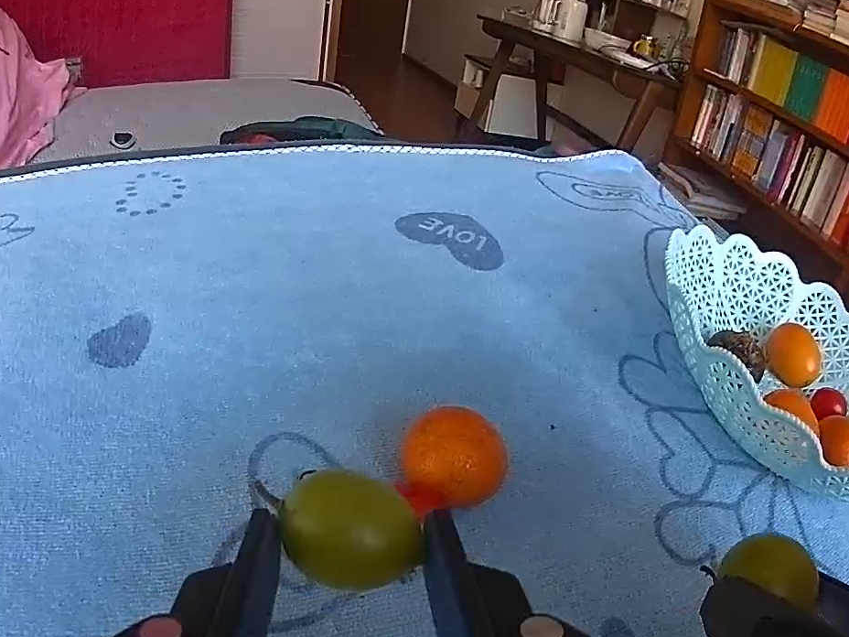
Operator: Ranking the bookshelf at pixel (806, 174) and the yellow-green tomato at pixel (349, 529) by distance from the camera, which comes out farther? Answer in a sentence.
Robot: Checking the bookshelf at pixel (806, 174) against the yellow-green tomato at pixel (349, 529), the farther from the camera turns out to be the bookshelf.
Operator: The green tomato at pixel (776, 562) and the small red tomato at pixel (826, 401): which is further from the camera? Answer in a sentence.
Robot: Looking at the green tomato at pixel (776, 562) and the small red tomato at pixel (826, 401), the one further back is the small red tomato.
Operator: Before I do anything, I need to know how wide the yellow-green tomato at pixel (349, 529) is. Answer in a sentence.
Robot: The physical width of the yellow-green tomato at pixel (349, 529) comes out to 0.029 m.
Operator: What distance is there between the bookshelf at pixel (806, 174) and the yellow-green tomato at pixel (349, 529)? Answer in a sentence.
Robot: The yellow-green tomato at pixel (349, 529) lies at a distance from the bookshelf at pixel (806, 174) of about 1.690 m.
